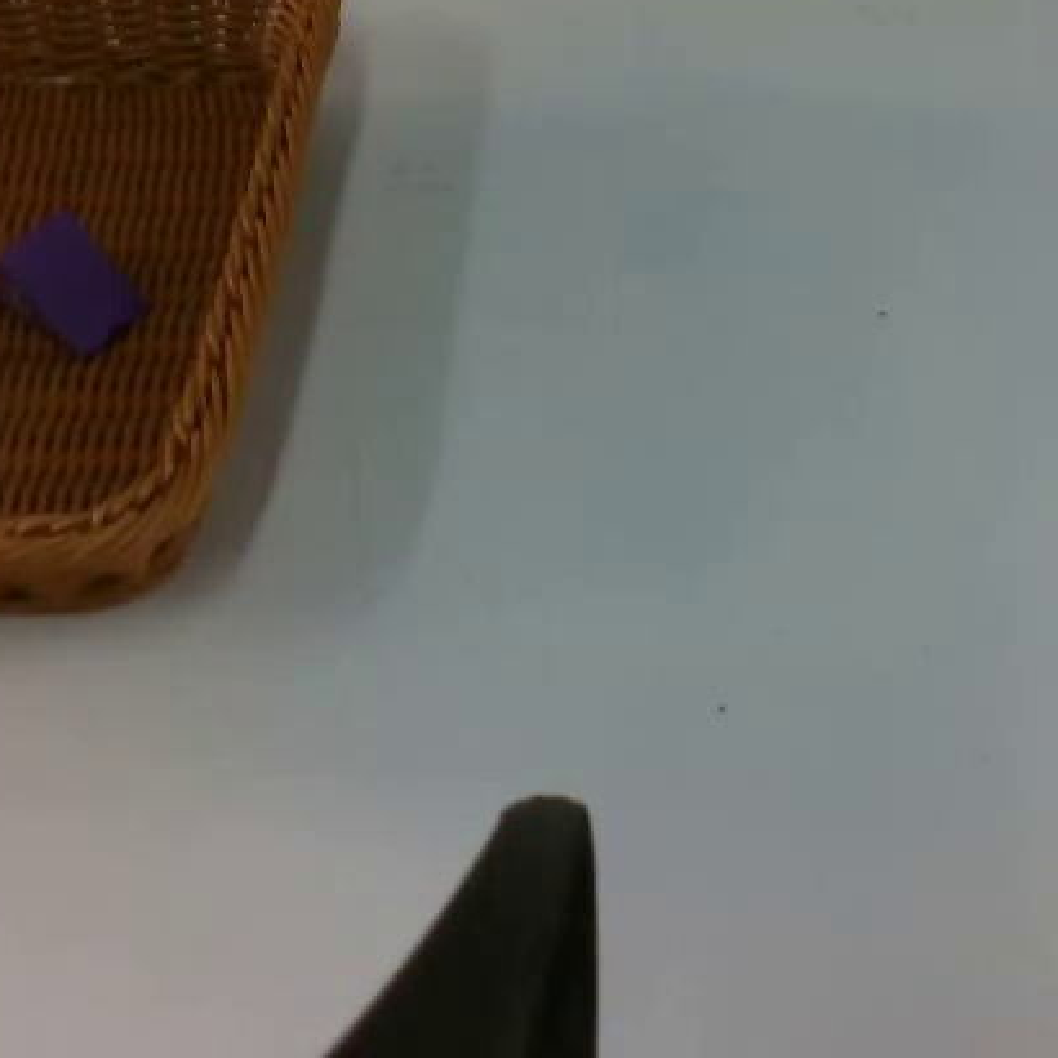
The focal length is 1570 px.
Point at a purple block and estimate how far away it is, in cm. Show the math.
Location: (63, 285)
Endpoints: (27, 324), (107, 252)
Apparent size = √((107 − 27)² + (324 − 252)²) = 108 px
Real size ≈ 3.5 cm
Depth = focal length × real size / apparent size = 1570 × 3.5 / 108 = 50.9 cm
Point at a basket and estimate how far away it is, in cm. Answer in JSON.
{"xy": [267, 256], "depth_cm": 49.9}
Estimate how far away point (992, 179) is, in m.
0.589
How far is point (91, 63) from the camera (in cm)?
62.0
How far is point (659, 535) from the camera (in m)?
0.483
